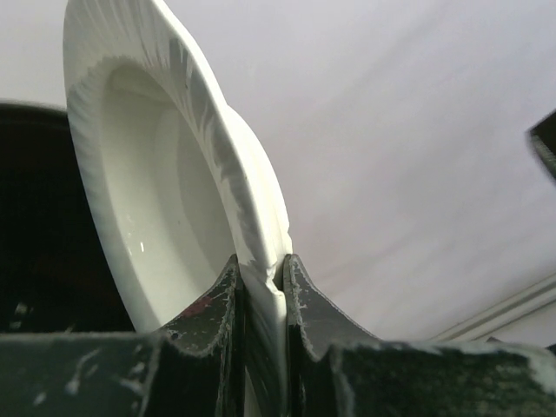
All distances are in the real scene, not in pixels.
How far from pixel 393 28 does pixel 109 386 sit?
0.391 metres

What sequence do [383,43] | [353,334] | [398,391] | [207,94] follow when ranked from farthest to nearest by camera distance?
[383,43] → [207,94] → [353,334] → [398,391]

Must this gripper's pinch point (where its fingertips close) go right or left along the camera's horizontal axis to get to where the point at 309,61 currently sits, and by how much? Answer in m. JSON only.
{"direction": "right", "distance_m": 0.035}

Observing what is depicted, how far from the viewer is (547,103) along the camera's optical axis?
1.321ft

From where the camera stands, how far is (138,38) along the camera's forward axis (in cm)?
13.8

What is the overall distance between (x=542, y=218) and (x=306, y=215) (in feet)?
1.061

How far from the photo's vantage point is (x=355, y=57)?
370mm

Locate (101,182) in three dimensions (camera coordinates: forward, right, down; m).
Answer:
(0.225, -0.106, -0.015)

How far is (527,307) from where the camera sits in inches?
22.85

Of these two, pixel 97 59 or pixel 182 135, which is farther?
pixel 182 135

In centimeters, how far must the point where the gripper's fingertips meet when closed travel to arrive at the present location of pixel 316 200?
34.0

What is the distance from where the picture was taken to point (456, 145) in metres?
0.433

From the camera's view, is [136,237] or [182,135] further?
[136,237]

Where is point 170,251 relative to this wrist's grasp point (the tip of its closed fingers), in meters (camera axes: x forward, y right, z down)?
(0.082, -0.062, 0.005)

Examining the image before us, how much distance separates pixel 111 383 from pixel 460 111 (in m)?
0.448

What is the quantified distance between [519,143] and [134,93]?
0.429m

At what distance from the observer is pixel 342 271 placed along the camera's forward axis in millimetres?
573

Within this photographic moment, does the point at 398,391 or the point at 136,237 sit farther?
the point at 136,237

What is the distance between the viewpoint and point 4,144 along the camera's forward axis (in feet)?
0.651

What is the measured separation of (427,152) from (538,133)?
0.218 m

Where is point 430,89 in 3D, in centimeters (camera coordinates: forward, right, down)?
(39.1, 15.9, -12.4)

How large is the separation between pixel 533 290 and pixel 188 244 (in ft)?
1.921

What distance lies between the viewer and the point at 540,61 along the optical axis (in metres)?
0.374

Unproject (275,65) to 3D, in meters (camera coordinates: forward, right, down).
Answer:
(0.375, -0.002, -0.142)

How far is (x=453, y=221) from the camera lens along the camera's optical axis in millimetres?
508

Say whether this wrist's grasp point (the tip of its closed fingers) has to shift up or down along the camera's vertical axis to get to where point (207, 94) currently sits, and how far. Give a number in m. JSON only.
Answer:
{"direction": "up", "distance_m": 0.055}

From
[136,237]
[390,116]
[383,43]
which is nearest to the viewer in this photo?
[136,237]
